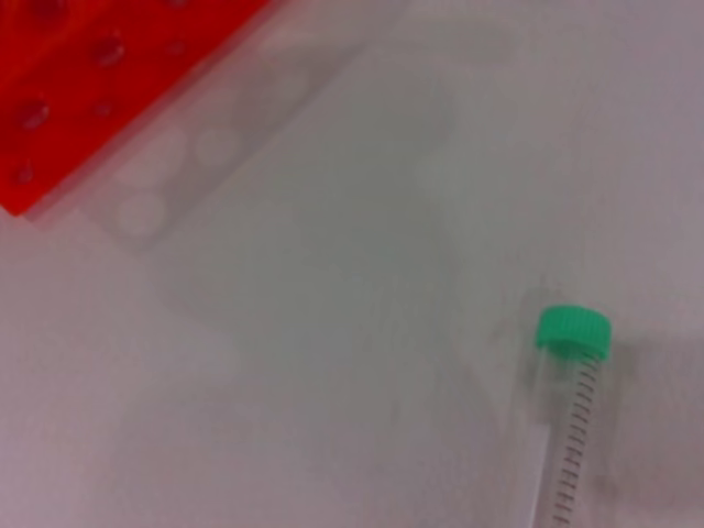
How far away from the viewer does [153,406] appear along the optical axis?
0.739 feet

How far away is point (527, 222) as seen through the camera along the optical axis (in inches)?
9.85

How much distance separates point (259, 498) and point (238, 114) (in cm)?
14.8

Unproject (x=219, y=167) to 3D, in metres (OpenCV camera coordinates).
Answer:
(-0.055, -0.038, 0.261)

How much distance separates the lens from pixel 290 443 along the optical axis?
220 millimetres

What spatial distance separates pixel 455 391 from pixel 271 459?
0.214 feet

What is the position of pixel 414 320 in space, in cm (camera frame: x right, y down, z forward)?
(1.9, 2.0, 23.6)

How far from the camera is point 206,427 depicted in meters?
0.222

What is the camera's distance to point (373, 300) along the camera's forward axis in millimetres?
239

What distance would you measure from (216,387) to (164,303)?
37 mm

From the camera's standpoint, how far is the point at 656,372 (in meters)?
0.226

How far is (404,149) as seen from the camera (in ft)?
0.864

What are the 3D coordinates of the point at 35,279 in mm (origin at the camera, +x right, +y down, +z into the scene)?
(-117, 5, 243)

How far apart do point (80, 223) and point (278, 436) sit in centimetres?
11.1

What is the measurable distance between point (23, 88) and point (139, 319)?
0.085 m

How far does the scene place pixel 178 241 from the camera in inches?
9.79

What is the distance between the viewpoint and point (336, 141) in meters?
0.265

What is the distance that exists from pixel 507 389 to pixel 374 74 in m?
0.140
